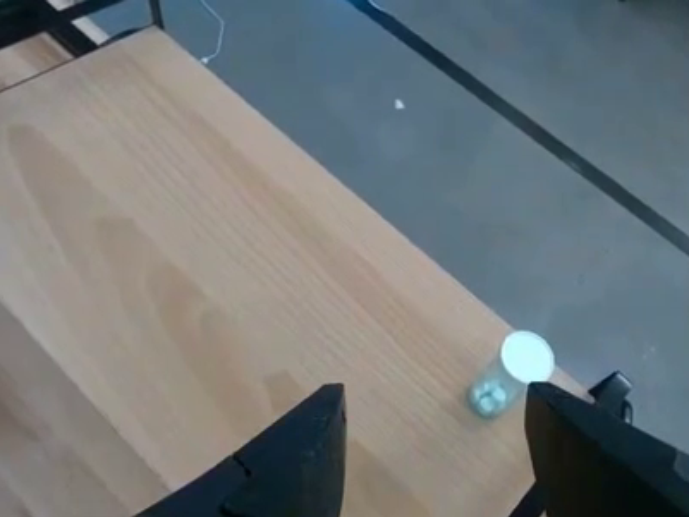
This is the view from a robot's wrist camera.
Compute the distance from the fingertips to the pale green bottle at pixel (509, 375).

155 mm

